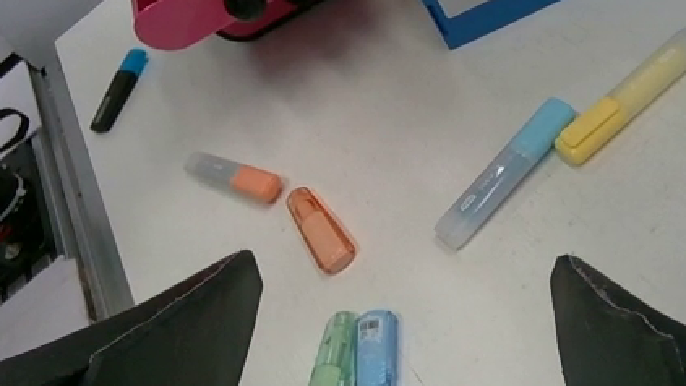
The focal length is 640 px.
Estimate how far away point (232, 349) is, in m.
0.132
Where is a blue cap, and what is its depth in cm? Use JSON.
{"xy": [552, 117], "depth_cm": 40.9}
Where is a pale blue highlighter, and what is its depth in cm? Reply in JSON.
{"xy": [378, 326], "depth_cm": 38.4}
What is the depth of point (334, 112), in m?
0.527
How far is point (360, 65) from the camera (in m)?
0.547
